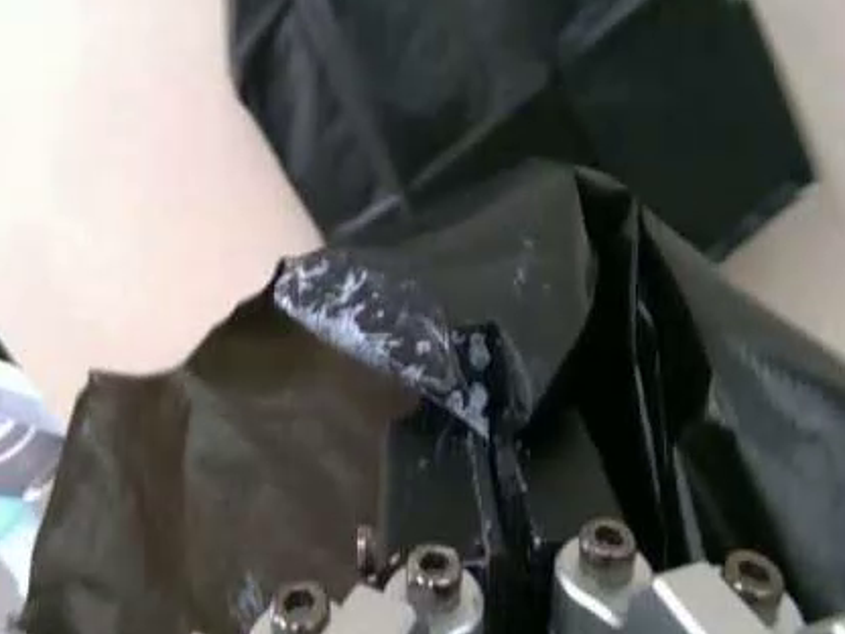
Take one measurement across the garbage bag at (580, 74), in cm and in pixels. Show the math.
True span ~ 33.3 cm
Edges: (234, 74), (774, 74)
Span in pixels = 774 - 234 = 540 px
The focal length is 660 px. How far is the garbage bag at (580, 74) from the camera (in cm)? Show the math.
Depth = focal length * true span / span in pixels = 660 * 33.3 / 540 = 40.7 cm
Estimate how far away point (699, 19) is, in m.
0.334
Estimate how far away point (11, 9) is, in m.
0.521
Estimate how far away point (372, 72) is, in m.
0.401
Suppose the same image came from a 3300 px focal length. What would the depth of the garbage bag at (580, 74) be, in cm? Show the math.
Depth = focal length * true span / span in pixels = 3300 * 33.3 / 540 = 203.5 cm
